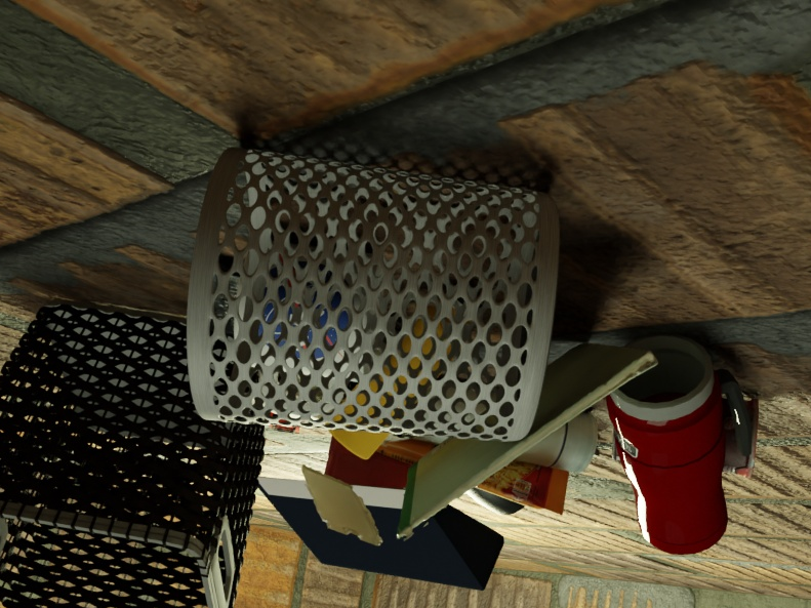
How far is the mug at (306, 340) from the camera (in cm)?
67.2
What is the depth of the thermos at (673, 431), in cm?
76.7
